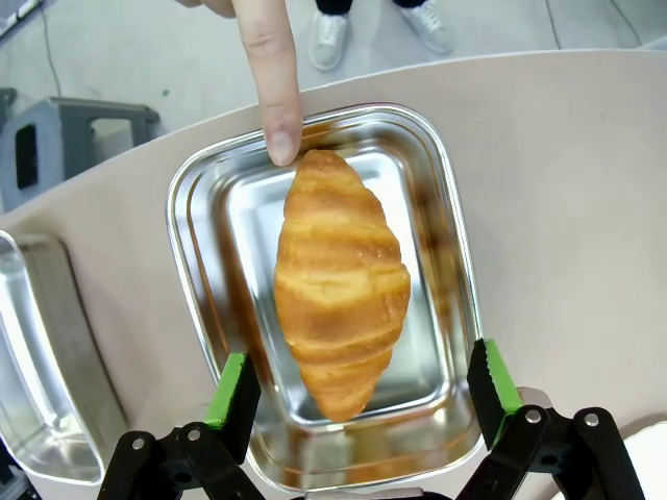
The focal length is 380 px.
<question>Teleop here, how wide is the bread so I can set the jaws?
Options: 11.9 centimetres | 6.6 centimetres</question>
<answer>6.6 centimetres</answer>
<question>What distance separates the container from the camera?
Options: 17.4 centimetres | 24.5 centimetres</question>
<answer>17.4 centimetres</answer>
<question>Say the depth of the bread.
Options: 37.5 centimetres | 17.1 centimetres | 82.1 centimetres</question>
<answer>17.1 centimetres</answer>
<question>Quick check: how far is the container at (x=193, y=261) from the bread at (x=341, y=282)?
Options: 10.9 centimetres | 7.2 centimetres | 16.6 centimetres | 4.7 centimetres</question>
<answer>7.2 centimetres</answer>
